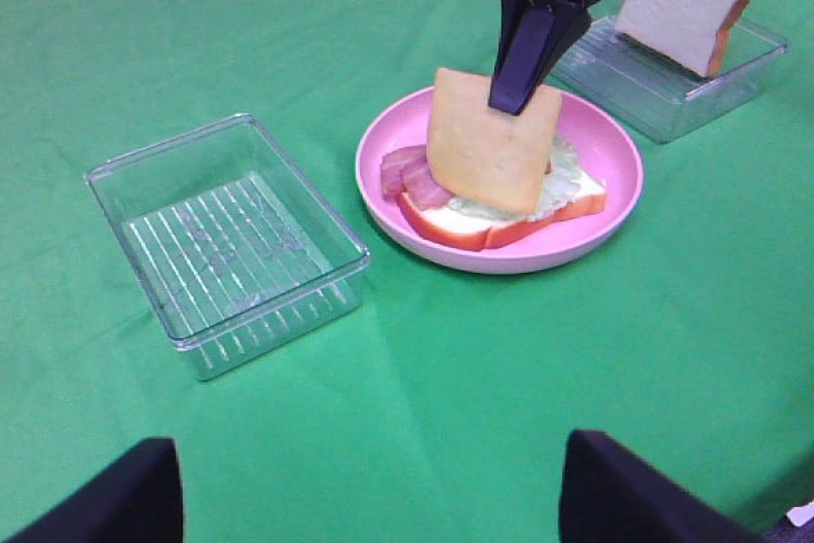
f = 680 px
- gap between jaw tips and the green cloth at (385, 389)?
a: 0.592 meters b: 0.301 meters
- b
